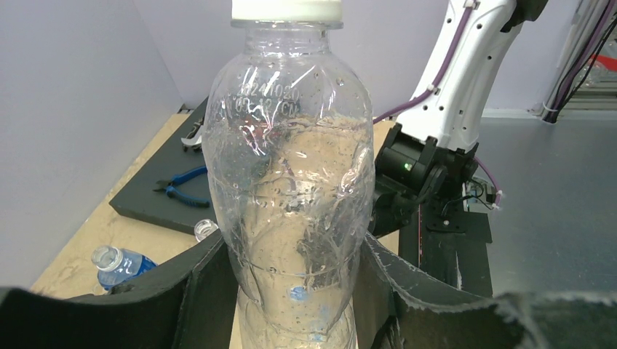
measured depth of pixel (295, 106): 3 inches.
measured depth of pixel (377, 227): 14 inches.
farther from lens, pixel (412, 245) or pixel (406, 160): Pixel (412, 245).
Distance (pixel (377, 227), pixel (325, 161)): 11 inches.
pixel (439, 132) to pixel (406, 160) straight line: 2 inches.
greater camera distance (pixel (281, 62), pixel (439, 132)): Pixel (439, 132).
